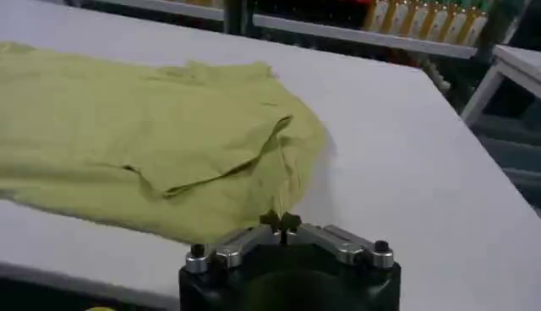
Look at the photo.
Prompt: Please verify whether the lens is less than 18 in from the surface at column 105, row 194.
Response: yes

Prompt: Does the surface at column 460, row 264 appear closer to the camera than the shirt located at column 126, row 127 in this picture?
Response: yes

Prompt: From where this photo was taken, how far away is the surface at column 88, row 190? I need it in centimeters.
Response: It's roughly 25.0 cm from the lens.

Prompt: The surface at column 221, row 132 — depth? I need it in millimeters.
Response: Somewhere near 342 mm.

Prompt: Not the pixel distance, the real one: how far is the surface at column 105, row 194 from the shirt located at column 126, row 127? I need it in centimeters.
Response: They're about 10.6 cm apart.

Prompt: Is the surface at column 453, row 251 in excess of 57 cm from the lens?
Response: no

